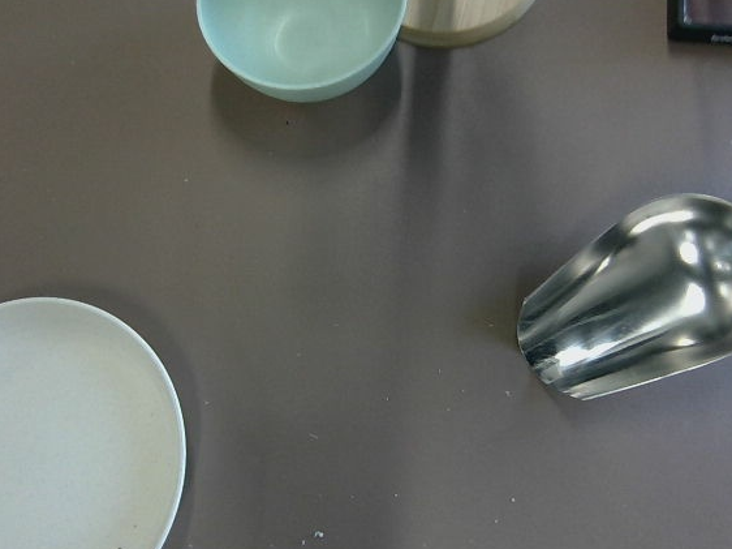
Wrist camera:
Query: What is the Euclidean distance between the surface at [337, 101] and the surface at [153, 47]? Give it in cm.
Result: ~14cm
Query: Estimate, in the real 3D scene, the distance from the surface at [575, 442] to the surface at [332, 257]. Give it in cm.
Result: ~19cm
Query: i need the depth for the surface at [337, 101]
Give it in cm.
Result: ~42cm
